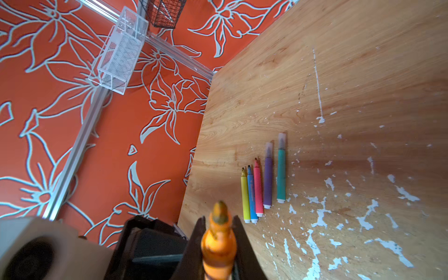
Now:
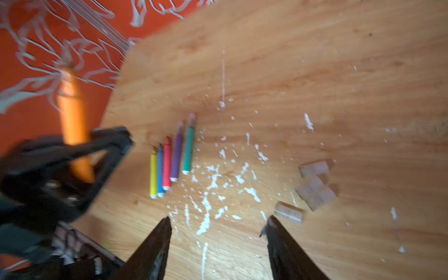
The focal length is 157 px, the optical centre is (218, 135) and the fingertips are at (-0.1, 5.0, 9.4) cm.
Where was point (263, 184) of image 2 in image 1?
[416, 239]
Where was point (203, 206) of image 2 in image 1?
[308, 247]
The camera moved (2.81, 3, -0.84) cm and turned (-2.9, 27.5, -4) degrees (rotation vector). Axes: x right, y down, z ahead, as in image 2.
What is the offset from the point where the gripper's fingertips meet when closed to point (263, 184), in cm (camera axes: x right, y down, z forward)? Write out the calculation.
Match in image 1: (416, 239)
Lens distortion: small
Corrected for the turn = (416, 239) rotated by (2.9, -27.5, 4) degrees = (282, 205)
Parallax in y = 205 - 184 = 21 px
Pixels from centre = 205 - 135 = 70 px
Depth = (focal length * move down - pixels from centre * move ahead) / parallax = (157 * 3 - 70 * (-0.84)) / 21 = (471 - (-58.8)) / 21 = 529.8 / 21 = 25.2 cm
Right of the camera: about 7.3 cm
Down from the camera: about 7.4 cm
From the fingertips = (right, down, depth) - fingertips = (7.3, 7.4, 25.2) - (-0.1, 5.0, 9.4) = (7.4, 2.4, 15.8) cm
If I closed now, would that point be between the fingertips? no
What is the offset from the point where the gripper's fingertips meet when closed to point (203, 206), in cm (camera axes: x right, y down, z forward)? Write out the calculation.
Match in image 1: (308, 247)
Lens distortion: small, but non-square pixels can throw off triangulation
Depth: about 29.9 cm
Right of the camera: about -3.0 cm
Down from the camera: about 12.7 cm
From the fingertips = (right, down, depth) - fingertips = (-3.0, 12.7, 29.9) - (-0.1, 5.0, 9.4) = (-2.9, 7.7, 20.5) cm
If I closed now, would that point be between the fingertips? no
